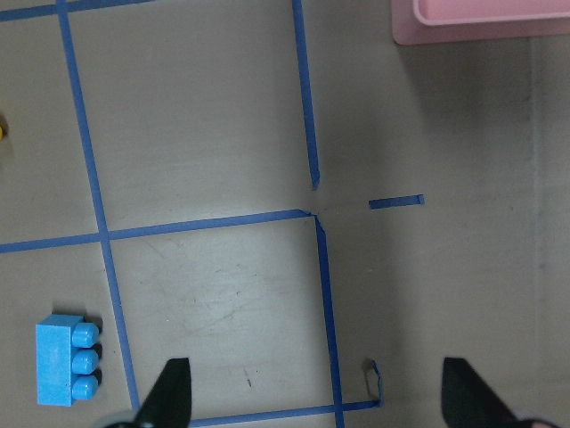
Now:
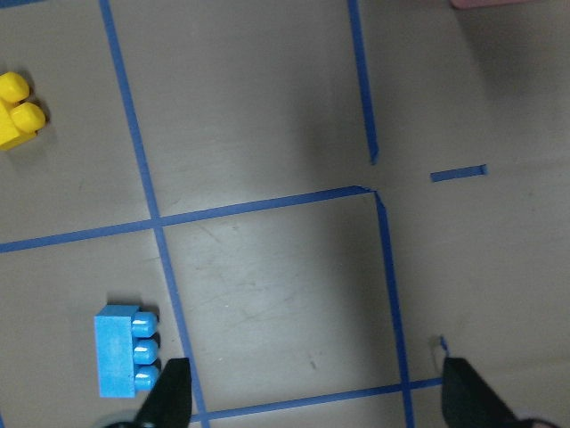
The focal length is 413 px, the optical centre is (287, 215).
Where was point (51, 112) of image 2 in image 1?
[8, 127]
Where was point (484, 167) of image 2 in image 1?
[420, 197]
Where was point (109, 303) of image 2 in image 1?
[54, 312]
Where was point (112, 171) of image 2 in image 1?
[63, 184]
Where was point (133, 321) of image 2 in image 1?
[73, 331]
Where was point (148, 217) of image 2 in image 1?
[96, 230]
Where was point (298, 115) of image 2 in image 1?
[244, 139]
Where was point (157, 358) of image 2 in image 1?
[96, 369]
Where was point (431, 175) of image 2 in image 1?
[369, 202]
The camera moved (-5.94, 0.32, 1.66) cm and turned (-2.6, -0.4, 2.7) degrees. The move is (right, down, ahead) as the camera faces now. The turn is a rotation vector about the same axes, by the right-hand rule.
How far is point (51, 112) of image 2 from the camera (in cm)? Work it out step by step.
Same point in image 1: (8, 127)
Lens distortion: small
With the camera's turn undone = (8, 127) rotated by (2.6, 0.4, -2.7) degrees = (5, 121)
Parallax in x = 5 − 51 = -46 px
Pixels from centre = 5 − 287 = -282 px
Depth = (focal length × move right − pixels from centre × move ahead) / parallax = (413 × (-5.94) − (-282) × 1.66) / (-46) = (-2453.22 − (-468.12)) / (-46) = -1985.1 / (-46) = 43.2 cm
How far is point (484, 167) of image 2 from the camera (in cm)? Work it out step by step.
Same point in image 1: (420, 197)
Lens distortion: small
With the camera's turn undone = (420, 197) rotated by (2.6, 0.4, -2.7) degrees = (422, 172)
Parallax in x = 422 − 484 = -62 px
Pixels from centre = 422 − 287 = 135 px
Depth = (focal length × move right − pixels from centre × move ahead) / parallax = (413 × (-5.94) − 135 × 1.66) / (-62) = (-2453.22 − 224.1) / (-62) = -2677.32 / (-62) = 43.2 cm
